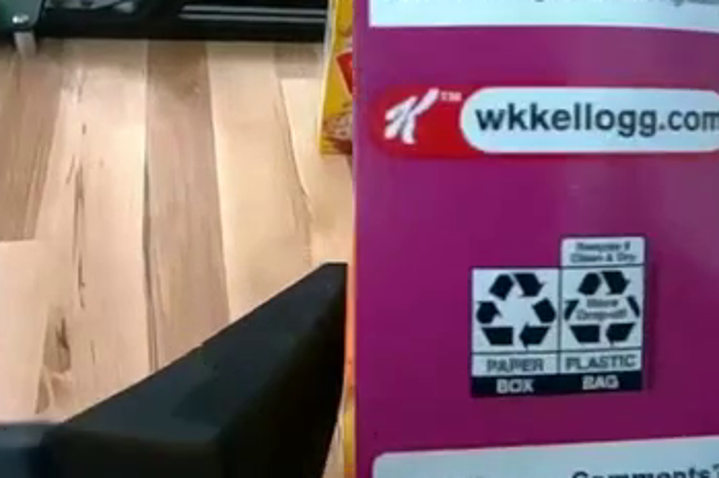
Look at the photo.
<question>Determine if the end effector, advanced 200 mm along its pointing direction, would still be short of the yellow box at (336, 101).
1: No
2: Yes</question>
<answer>2</answer>
<question>Lateral shift needed to align the end effector with the yellow box at (336, 101)?
1: left 80 mm
2: right 80 mm</question>
<answer>1</answer>
<question>How far do the fingertips need to slide left or right to match up with the magenta cereal box at (561, 413)? Give it in millimetres. Roughly is fine.</question>
<answer>Right 2 mm</answer>
<question>How far away from the viewer does the magenta cereal box at (561, 413) sit?
1: 120 mm
2: 67 mm</question>
<answer>2</answer>
